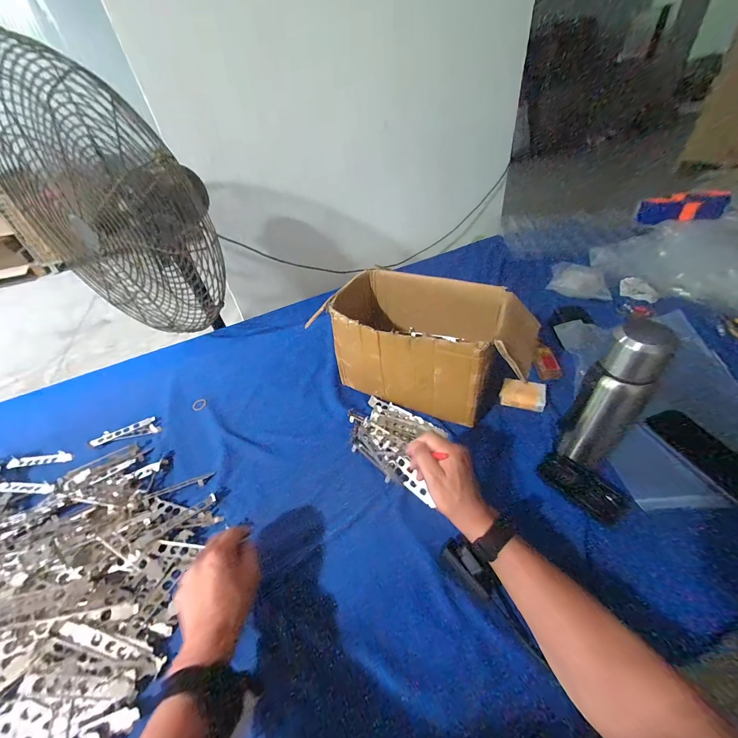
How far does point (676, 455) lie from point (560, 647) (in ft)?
1.246

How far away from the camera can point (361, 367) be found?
0.613m

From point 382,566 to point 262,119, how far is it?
1363 mm

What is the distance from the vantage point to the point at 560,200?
1.119m

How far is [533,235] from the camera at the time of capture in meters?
1.166

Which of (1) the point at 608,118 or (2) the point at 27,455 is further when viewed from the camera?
(1) the point at 608,118

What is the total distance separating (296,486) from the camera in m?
0.541

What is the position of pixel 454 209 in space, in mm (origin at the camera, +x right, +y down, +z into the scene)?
(379, -706, 1413)

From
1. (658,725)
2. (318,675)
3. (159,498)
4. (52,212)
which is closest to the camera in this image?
(658,725)

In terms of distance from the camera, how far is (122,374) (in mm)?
900

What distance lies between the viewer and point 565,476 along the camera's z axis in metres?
0.485

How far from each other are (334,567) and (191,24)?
135.4cm

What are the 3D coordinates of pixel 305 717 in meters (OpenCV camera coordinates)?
(-0.070, 0.387, 0.355)

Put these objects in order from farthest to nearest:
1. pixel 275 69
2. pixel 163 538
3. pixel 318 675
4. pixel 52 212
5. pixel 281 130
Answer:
pixel 281 130, pixel 275 69, pixel 52 212, pixel 163 538, pixel 318 675

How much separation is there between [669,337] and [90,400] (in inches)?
55.78

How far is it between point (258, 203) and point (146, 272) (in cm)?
61.7

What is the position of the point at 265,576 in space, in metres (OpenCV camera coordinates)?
(-0.141, 0.282, 0.435)

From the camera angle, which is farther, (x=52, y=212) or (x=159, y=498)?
(x=52, y=212)

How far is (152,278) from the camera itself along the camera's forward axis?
28.97 inches

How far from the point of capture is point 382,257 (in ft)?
4.905

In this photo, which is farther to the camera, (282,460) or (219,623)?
(282,460)

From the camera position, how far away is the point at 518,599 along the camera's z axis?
1.173 ft

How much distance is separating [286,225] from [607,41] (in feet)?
3.653
